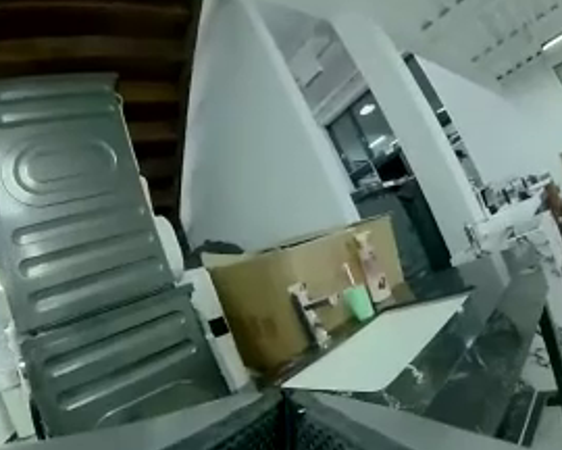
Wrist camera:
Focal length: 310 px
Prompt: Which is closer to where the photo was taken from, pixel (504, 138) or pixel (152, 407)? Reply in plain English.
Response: When pixel (504, 138) and pixel (152, 407) are compared by distance to the camera, the closer is pixel (152, 407).

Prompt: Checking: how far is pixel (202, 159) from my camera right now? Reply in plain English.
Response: The camera depth at pixel (202, 159) is 2.30 meters.

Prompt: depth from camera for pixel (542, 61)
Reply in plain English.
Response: Looking through the camera, pixel (542, 61) is about 4.21 meters away.

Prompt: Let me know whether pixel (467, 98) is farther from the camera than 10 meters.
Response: no

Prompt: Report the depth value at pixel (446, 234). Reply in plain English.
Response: Relative to the camera, pixel (446, 234) sits at a depth of 1.89 meters.

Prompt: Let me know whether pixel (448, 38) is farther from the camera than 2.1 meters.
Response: yes

